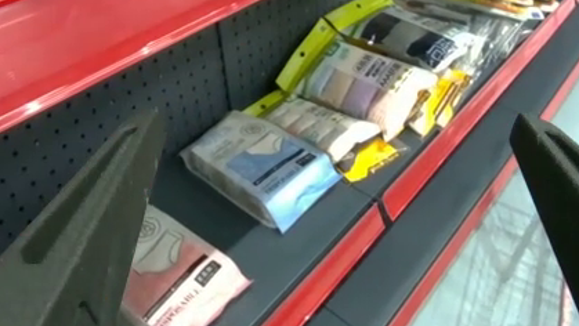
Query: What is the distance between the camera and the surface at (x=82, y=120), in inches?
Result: about 23.3 inches
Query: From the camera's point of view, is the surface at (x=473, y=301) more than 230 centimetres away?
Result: no
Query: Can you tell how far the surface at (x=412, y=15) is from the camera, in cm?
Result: about 77.3 centimetres
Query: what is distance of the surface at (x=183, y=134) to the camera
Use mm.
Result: about 725 millimetres
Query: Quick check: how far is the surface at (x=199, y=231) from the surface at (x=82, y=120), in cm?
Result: about 20.8 centimetres
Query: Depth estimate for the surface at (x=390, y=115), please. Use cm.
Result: about 67.7 centimetres
